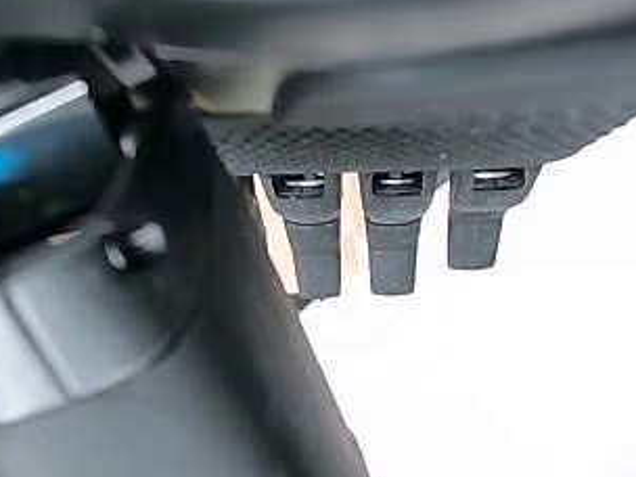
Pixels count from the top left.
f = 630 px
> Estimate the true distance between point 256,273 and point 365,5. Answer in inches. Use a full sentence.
Point 256,273 and point 365,5 are 0.9 in apart.
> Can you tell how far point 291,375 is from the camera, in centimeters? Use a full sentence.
Relative to the camera, point 291,375 sits at a depth of 6.1 cm.
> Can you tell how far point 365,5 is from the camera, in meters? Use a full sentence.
Measured from the camera, point 365,5 is 0.051 m away.
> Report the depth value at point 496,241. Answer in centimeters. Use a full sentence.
The range from the camera to point 496,241 is 16.6 cm.
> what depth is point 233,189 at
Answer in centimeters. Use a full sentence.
From where the picture was taken, point 233,189 is about 6.2 cm away.
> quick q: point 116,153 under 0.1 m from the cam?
yes
